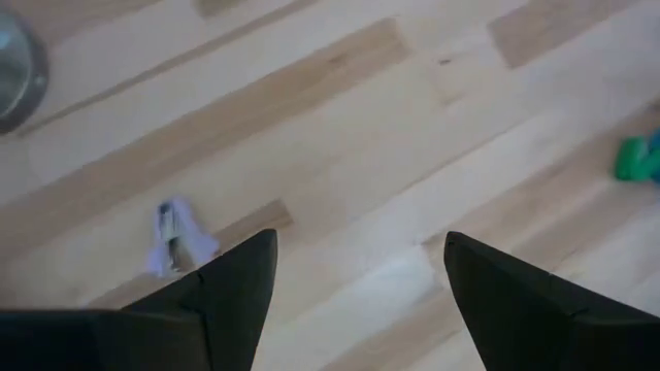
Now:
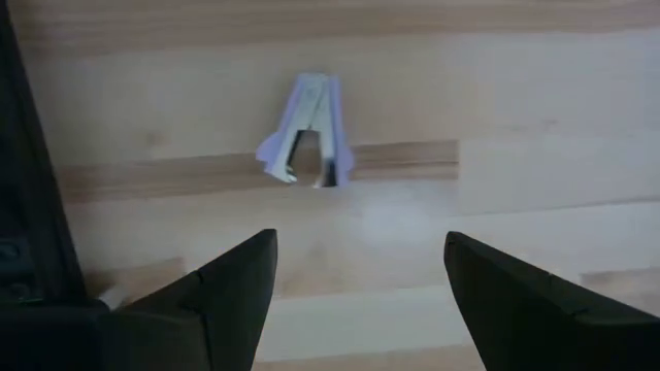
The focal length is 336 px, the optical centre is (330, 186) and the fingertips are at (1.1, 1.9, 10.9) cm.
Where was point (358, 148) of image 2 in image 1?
[218, 232]
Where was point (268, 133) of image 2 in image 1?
[150, 252]
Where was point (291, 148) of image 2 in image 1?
[170, 255]
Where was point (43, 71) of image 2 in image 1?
out of view
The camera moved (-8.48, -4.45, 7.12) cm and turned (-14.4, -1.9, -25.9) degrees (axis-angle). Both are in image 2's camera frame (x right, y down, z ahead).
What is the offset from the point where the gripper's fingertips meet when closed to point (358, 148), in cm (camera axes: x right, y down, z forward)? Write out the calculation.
In image 1: (218, 232)
Lens distortion: small
With the camera's turn undone = (218, 232) rotated by (14.4, 1.9, 25.9) degrees = (238, 98)
Shift in x = 238 - 358 = -120 px
Pixels from centre = 238 - 330 = -92 px
Depth = (focal length * move right - pixels from centre * move ahead) / shift = (336 * (-8.48) - (-92) * 7.12) / (-120) = (-2849.28 - (-655.04)) / (-120) = -2194.24 / (-120) = 18.3 cm
Right of the camera = (x - centre x) * depth / focal length = (358 - 330) * 18.3 / 336 = 1.5 cm
Down from the camera = (y - centre y) * depth / focal length = (148 - 186) * 18.3 / 336 = -2.1 cm
From the fingertips = (right, down, depth) - fingertips = (1.5, -2.1, 18.3) - (1.1, 1.9, 10.9) = (0.4, -4.0, 7.4) cm
Would closing now pinch that exact spot? no
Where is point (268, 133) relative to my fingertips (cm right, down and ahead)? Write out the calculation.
In image 1: (150, 252)
Lens distortion: small
With the camera's turn undone = (150, 252) rotated by (14.4, 1.9, 25.9) degrees = (170, 87)
Shift in x = 170 - 268 = -98 px
Pixels from centre = 170 - 330 = -160 px
Depth = (focal length * move right - pixels from centre * move ahead) / shift = (336 * (-8.48) - (-160) * 7.12) / (-98) = (-2849.28 - (-1139.2)) / (-98) = -1710.08 / (-98) = 17.4 cm
Right of the camera = (x - centre x) * depth / focal length = (268 - 330) * 17.4 / 336 = -3.2 cm
Down from the camera = (y - centre y) * depth / focal length = (133 - 186) * 17.4 / 336 = -2.7 cm
From the fingertips = (right, down, depth) - fingertips = (-3.2, -2.7, 17.4) - (1.1, 1.9, 10.9) = (-4.3, -4.6, 6.5) cm
Would closing now pinch that exact spot? no
